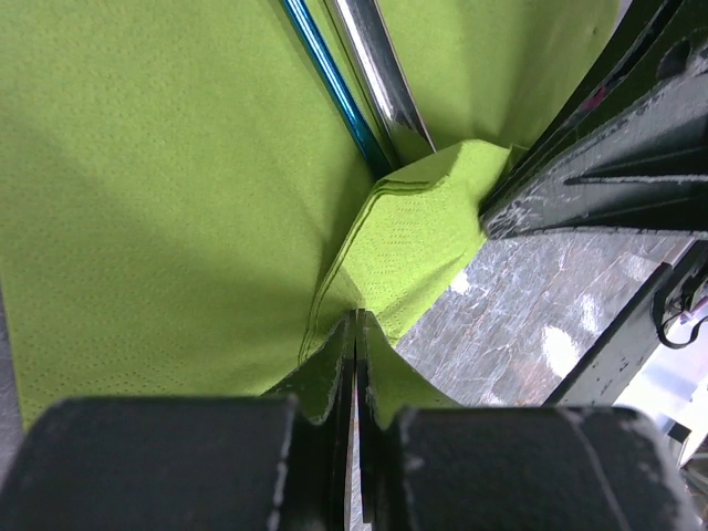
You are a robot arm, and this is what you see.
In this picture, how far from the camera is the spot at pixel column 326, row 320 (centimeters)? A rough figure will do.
14
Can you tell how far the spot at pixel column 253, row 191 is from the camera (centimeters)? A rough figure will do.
11
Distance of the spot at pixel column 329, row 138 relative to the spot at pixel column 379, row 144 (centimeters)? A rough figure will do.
2
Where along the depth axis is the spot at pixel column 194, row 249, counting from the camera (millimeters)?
109
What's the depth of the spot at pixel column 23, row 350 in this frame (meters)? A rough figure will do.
0.10
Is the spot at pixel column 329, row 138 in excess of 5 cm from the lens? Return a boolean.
true
